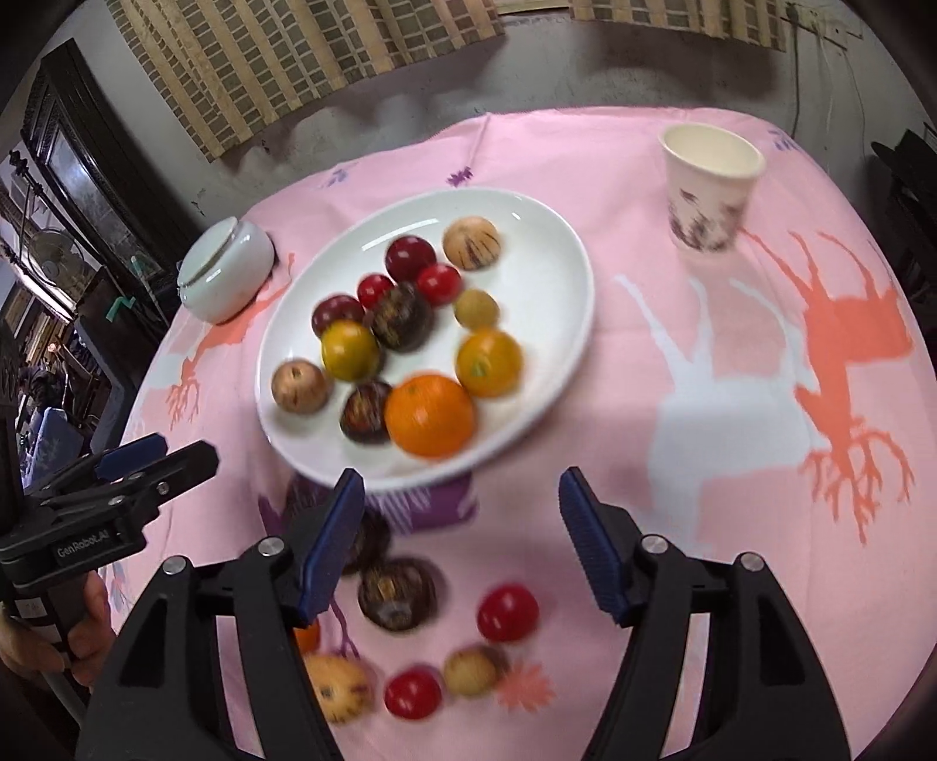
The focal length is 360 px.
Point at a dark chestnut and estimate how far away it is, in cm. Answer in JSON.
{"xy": [402, 323], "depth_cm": 22.9}
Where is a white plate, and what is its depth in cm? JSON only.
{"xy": [541, 286], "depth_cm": 23.5}
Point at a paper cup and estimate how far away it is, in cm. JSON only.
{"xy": [697, 215], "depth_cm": 17.9}
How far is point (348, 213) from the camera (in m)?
0.356
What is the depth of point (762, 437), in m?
0.144
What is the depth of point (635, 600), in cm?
6.0
